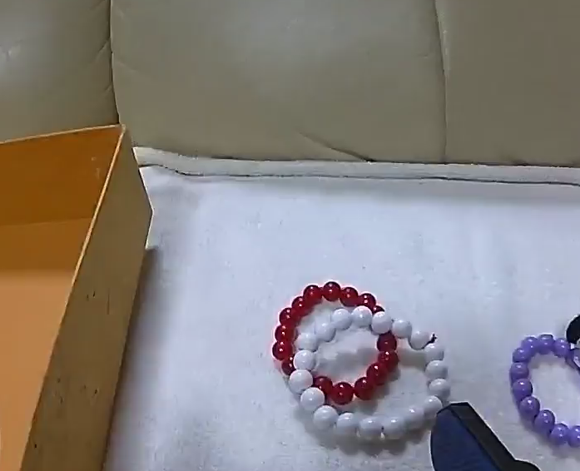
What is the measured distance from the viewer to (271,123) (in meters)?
0.343

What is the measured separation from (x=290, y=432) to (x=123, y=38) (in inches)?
12.39

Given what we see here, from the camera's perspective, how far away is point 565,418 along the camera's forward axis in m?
0.193

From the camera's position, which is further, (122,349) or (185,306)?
(185,306)

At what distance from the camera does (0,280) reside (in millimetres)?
250

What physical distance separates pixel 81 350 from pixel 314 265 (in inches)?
5.28

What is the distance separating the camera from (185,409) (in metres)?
0.202

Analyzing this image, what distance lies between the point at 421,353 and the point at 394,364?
0.017 metres

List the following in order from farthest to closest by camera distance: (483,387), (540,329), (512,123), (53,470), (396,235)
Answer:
1. (512,123)
2. (396,235)
3. (540,329)
4. (483,387)
5. (53,470)

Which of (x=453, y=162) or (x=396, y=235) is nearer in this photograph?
(x=396, y=235)

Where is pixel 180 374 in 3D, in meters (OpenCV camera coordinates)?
(-0.048, 0.062, 0.216)

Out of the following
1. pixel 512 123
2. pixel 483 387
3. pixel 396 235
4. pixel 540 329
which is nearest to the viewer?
pixel 483 387

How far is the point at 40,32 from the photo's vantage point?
0.356 metres

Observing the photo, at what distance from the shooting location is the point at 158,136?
364 mm

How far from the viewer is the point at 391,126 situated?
33.3 centimetres

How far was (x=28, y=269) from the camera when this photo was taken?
0.256 metres

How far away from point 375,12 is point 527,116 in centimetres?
12.6

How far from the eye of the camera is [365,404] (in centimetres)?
20.1

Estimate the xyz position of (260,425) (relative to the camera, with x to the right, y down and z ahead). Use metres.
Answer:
(-0.011, 0.076, 0.196)

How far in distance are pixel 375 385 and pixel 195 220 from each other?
15.4 centimetres

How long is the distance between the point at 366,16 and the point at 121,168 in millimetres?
196

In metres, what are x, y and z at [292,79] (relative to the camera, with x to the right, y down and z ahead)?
(0.004, -0.105, 0.334)
